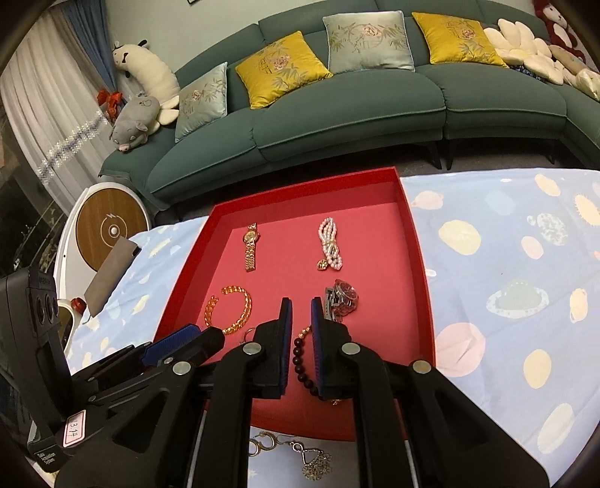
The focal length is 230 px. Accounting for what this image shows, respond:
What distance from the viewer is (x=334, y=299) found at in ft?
0.641

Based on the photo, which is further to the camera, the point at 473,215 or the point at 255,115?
the point at 255,115

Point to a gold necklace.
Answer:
(298, 448)

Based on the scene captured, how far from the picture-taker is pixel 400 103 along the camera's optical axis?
592 millimetres

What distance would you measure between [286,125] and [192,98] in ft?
2.540

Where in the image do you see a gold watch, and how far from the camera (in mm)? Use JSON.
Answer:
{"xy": [250, 247], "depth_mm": 285}

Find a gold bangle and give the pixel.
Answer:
[229, 311]

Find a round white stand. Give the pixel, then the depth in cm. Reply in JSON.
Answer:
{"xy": [109, 225], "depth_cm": 84.9}

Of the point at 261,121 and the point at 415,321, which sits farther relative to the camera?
the point at 261,121

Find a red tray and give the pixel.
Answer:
[412, 241]

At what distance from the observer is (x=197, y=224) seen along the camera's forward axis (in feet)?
1.262

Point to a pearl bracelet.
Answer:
(330, 243)

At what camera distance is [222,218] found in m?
0.313

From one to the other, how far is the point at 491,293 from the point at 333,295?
0.146m

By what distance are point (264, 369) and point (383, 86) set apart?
856 millimetres

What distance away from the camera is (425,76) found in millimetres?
609

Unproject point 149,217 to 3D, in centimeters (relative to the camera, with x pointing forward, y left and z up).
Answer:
(110.9, 86.4, 15.1)

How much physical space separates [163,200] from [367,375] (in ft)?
4.385

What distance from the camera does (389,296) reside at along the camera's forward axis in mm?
187

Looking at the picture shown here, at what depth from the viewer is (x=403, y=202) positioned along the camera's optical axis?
0.660ft

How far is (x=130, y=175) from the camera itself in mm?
978

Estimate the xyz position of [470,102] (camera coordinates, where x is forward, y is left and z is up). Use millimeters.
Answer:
(499, -564, 467)
